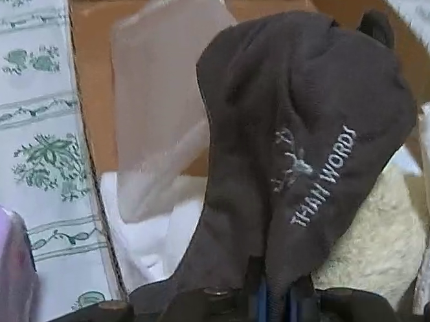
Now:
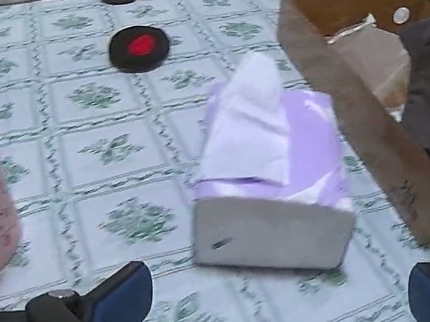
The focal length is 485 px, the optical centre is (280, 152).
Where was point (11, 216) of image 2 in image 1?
out of view
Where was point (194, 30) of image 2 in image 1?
out of view
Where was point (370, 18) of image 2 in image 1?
out of view
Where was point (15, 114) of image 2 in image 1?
out of view
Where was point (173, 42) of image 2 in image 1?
out of view
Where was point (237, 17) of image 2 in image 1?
out of view
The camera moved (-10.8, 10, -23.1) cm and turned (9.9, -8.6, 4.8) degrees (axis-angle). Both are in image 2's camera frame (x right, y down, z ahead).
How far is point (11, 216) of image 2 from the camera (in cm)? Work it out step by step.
Same point in image 1: out of view, so can't triangulate
Depth by eye: about 28.9 cm
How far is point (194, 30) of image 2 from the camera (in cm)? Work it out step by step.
Same point in image 1: out of view, so can't triangulate
Depth by eye: about 56.9 cm
